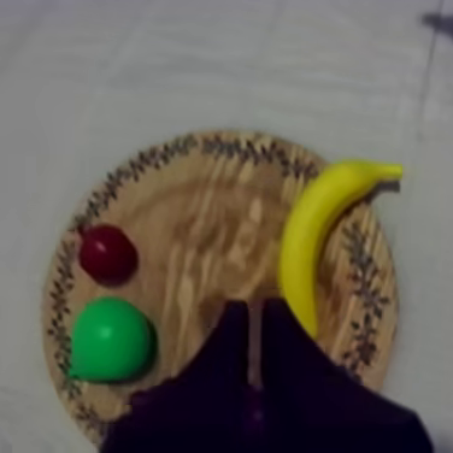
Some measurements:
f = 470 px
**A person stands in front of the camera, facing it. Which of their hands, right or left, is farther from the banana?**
right

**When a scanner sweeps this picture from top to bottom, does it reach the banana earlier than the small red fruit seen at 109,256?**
yes

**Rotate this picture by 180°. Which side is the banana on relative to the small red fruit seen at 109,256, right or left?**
left

